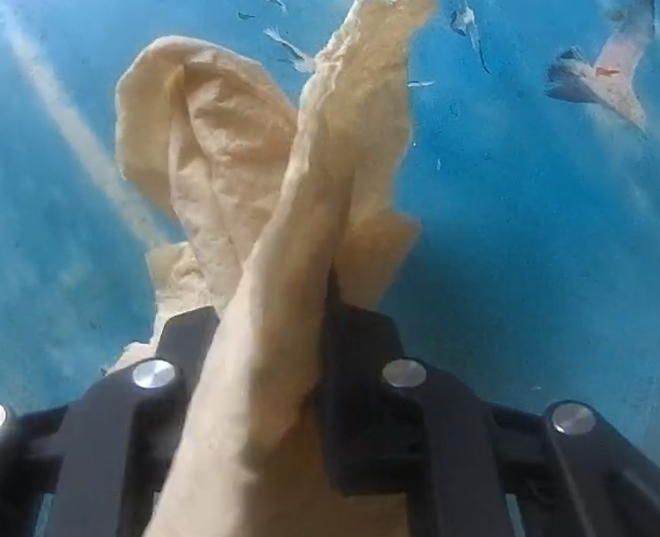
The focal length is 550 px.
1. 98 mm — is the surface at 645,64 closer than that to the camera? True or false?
False.
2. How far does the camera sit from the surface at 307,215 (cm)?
9.4 cm.
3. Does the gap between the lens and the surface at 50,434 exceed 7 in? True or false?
False.
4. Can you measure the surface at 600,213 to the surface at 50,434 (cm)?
17.8 cm.
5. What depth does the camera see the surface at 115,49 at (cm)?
17.0 cm.
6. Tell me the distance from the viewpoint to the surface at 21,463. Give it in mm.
69 mm.
